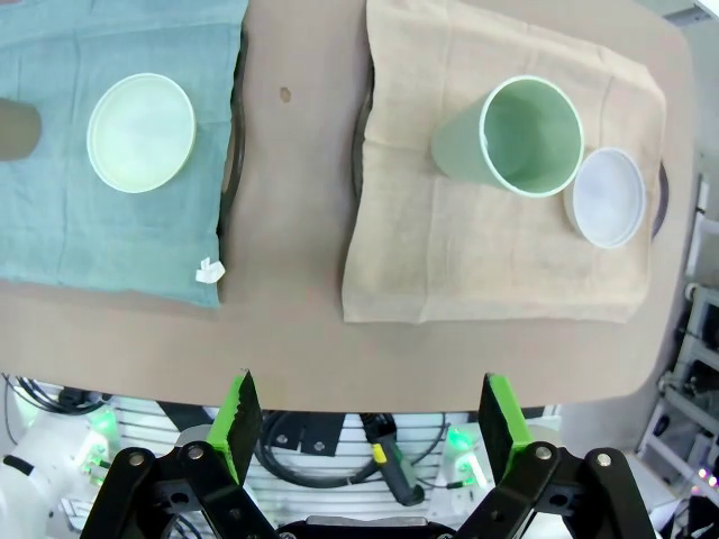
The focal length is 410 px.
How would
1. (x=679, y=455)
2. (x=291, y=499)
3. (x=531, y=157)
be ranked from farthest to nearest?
(x=679, y=455), (x=291, y=499), (x=531, y=157)

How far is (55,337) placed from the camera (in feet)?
1.344

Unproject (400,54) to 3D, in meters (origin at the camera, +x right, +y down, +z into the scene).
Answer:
(0.035, -0.223, 0.365)

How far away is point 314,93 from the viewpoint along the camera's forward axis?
38.6 cm

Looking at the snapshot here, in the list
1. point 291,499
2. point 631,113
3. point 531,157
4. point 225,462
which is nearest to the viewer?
point 225,462

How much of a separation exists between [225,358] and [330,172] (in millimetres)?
240

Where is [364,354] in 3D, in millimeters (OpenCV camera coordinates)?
(-1, 88, 464)

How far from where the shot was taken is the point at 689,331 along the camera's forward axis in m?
1.541

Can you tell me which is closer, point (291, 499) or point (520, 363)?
point (520, 363)

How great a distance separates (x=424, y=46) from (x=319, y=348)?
34.7cm

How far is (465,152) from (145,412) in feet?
2.058

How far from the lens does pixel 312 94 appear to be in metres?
0.387

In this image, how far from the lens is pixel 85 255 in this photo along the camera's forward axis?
0.379 m

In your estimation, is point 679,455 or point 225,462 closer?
point 225,462

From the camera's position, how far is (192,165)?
0.378 meters

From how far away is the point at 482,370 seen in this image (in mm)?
491

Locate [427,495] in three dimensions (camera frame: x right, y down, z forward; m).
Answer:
(0.116, 0.410, 0.688)

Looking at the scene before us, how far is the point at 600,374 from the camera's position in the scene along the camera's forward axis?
524 mm

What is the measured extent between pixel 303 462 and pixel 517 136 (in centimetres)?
60.1

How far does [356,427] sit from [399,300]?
314 mm

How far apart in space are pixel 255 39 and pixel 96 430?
66.2 cm

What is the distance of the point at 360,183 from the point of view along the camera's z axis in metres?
0.411

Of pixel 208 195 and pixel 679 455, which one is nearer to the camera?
pixel 208 195
